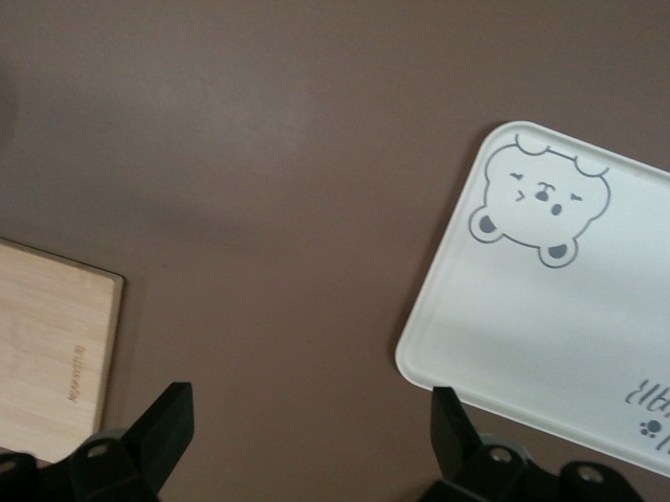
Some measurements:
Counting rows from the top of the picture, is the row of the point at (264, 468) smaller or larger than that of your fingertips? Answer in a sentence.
The row number is larger for the point at (264, 468).
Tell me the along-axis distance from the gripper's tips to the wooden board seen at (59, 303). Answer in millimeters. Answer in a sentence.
In the gripper's forward direction, the gap from the tips to the wooden board seen at (59, 303) measures 253 mm.
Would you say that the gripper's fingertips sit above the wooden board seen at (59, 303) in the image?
No.
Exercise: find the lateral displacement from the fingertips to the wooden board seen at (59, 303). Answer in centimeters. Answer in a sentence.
The TCP must translate sideways to align with the wooden board seen at (59, 303), by 28.0 cm left.
